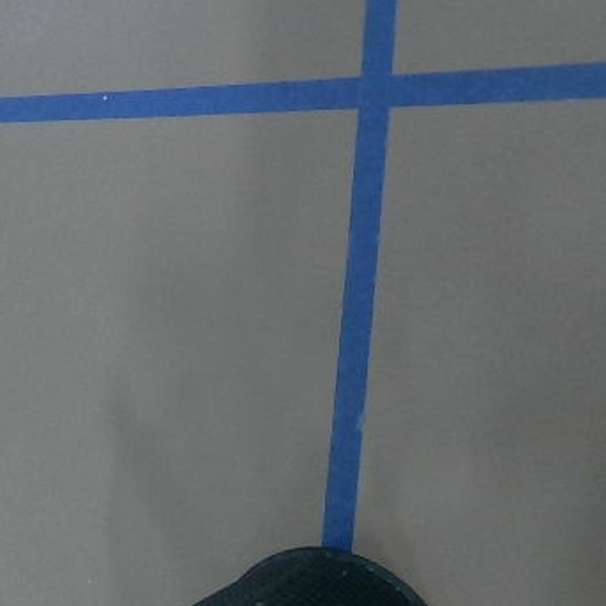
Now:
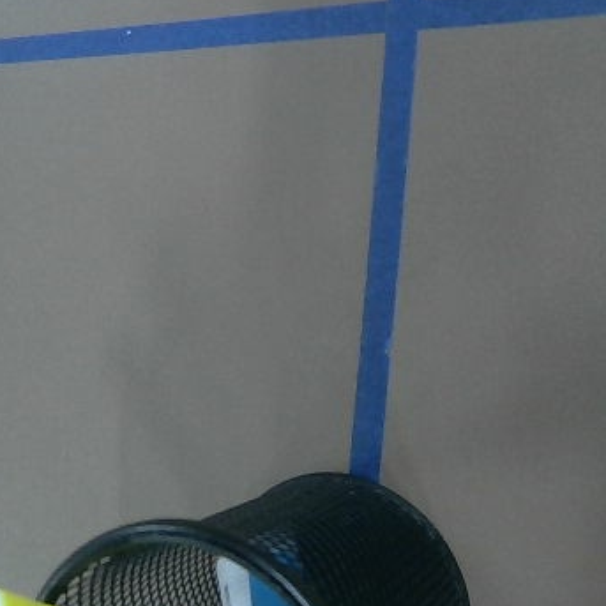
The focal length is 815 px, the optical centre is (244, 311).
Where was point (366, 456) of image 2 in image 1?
[339, 530]
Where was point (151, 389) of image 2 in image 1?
[125, 456]
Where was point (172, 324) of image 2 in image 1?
[147, 391]
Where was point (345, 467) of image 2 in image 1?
[318, 540]
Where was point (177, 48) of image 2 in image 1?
[153, 115]
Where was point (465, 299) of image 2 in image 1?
[436, 377]
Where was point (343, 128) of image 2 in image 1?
[317, 201]
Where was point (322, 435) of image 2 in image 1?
[295, 508]
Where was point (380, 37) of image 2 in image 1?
[353, 113]
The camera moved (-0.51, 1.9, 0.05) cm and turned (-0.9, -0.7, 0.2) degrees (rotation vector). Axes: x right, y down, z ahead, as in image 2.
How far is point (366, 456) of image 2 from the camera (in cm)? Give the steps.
Same point in image 1: (339, 530)
Lens distortion: small
Without the rotation = (339, 530) rotated by (0.9, 0.7, -0.2) degrees = (349, 516)
Disparity in y = 516 - 456 = 60 px
Pixels from centre = 516 - 311 = 205 px
Depth = (focal length · move down - pixels from centre · move ahead) / disparity = (815 · 1.9 - 205 · 0.05) / 60 = (1548.5 - 10.25) / 60 = 1538.25 / 60 = 25.6 cm
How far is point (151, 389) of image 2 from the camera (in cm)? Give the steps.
Same point in image 1: (125, 456)
Lens distortion: small
Without the rotation = (125, 456) rotated by (0.9, 0.7, -0.2) degrees = (136, 443)
Disparity in y = 443 - 389 = 54 px
Pixels from centre = 443 - 311 = 132 px
Depth = (focal length · move down - pixels from centre · move ahead) / disparity = (815 · 1.9 - 132 · 0.05) / 54 = (1548.5 - 6.6) / 54 = 1541.9 / 54 = 28.6 cm
